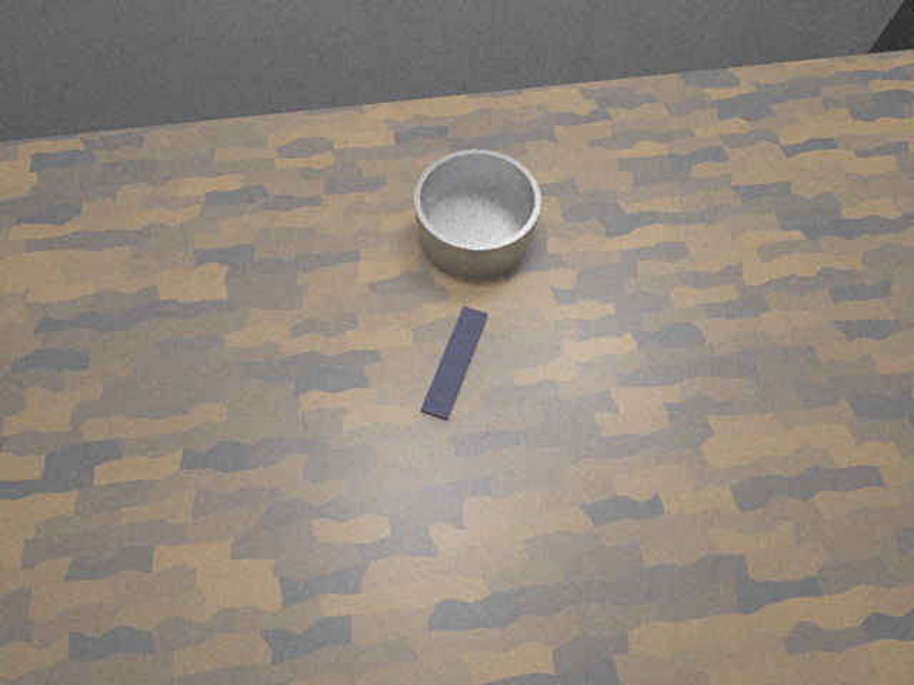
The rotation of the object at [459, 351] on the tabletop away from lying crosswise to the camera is 70 deg.
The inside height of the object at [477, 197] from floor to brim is 0.028 m.
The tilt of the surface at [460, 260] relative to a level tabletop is 87 deg.
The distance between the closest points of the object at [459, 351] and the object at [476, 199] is 0.020 m.
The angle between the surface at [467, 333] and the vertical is 90 deg.
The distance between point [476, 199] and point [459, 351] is 0.104 m.
